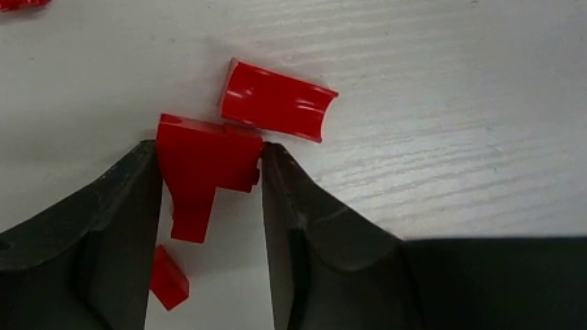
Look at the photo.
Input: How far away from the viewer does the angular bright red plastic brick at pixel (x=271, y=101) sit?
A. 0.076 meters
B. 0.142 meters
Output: B
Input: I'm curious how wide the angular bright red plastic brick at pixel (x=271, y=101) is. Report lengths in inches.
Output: 0.6 inches
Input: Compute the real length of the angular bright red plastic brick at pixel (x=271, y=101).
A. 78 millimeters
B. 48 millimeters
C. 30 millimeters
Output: C
